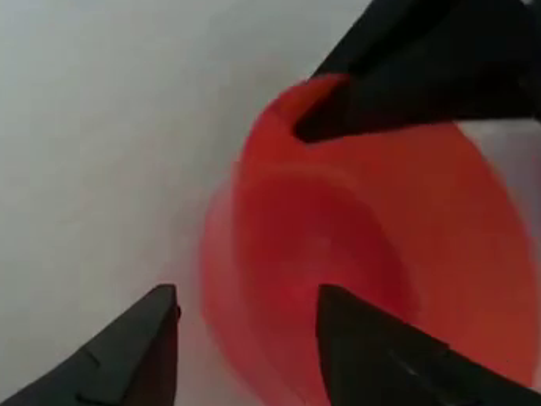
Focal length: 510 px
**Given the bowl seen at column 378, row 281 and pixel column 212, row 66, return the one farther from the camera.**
pixel column 212, row 66

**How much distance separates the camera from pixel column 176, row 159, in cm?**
about 20.0 centimeters

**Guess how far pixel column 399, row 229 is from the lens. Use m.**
about 0.187 meters

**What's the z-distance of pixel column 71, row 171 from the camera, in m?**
about 0.182 meters

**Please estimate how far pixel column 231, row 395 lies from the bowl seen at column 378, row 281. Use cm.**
about 6.5 centimeters

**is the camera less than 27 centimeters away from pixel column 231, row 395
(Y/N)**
Y

